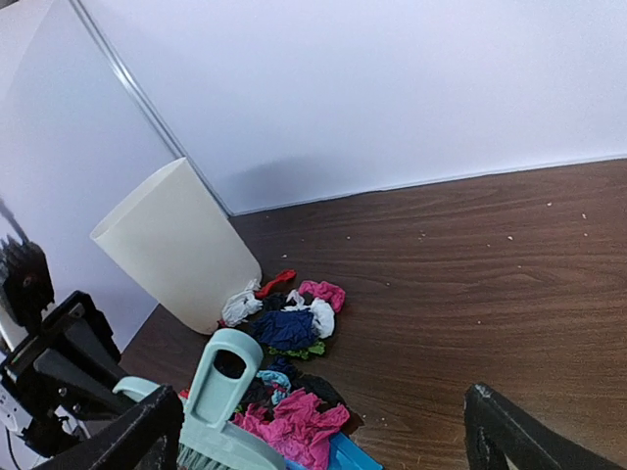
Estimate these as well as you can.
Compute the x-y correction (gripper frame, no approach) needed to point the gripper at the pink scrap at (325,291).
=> 0.8 centimetres to the right; 17.3 centimetres down
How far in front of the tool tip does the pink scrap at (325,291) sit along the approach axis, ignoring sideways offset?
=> approx. 32.8 centimetres
